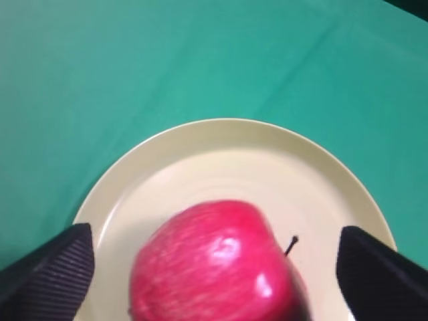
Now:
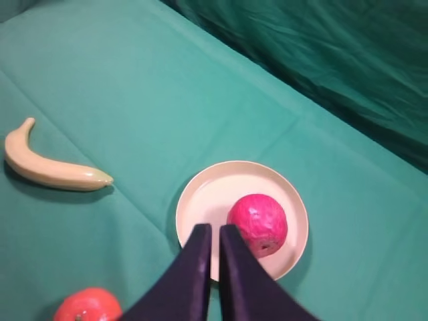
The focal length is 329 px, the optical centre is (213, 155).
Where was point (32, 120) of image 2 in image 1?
out of view
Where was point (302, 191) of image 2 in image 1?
[365, 177]
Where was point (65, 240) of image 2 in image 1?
out of view
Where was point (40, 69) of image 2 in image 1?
out of view
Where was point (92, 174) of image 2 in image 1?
out of view
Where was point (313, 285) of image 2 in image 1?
out of view
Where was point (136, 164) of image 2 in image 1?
out of view
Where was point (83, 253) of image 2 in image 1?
out of view
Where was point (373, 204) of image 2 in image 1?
out of view
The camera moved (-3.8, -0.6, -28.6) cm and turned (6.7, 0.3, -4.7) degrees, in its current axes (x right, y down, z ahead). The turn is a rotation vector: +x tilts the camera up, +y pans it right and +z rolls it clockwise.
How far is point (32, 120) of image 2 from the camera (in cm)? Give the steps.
Same point in image 1: out of view, so can't triangulate
Depth by eye ≈ 55.2 cm
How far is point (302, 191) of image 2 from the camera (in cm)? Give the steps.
Same point in image 1: (365, 177)
Lens distortion: small
Corrected for the turn = (365, 177) rotated by (-6.7, -0.3, 4.7) degrees = (362, 229)
Shift in x = 362 - 302 = 60 px
Pixels from centre = 362 - 213 = 149 px
Depth = (focal length · move right - pixels from centre · move ahead) / shift = (329 · (-3.8) - 149 · (-28.6)) / 60 = (-1250.2 - (-4261.4)) / 60 = 3011.2 / 60 = 50.2 cm
